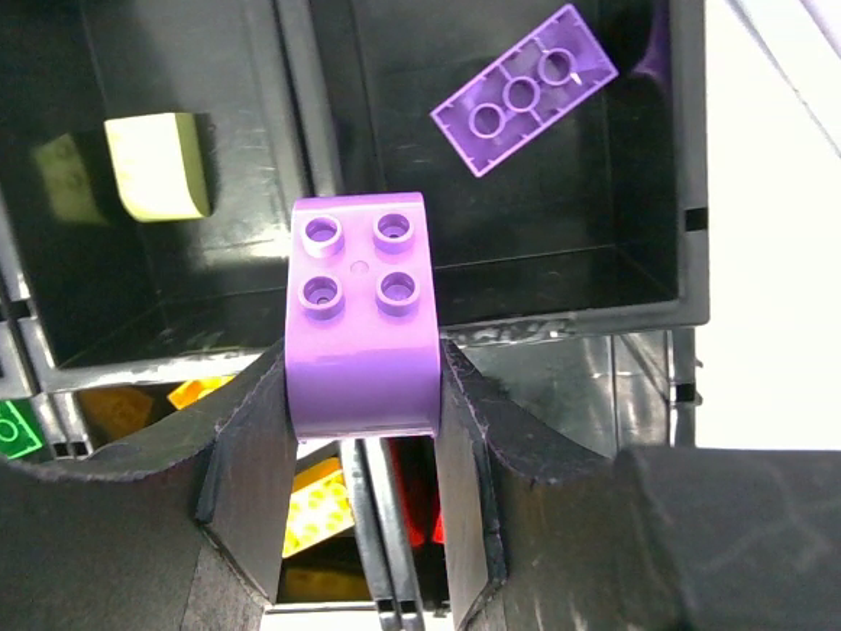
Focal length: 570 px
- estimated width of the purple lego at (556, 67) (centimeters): 3
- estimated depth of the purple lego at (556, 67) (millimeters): 212
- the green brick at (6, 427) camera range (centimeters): 30
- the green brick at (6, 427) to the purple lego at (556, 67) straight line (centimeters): 32
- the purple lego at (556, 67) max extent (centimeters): 6
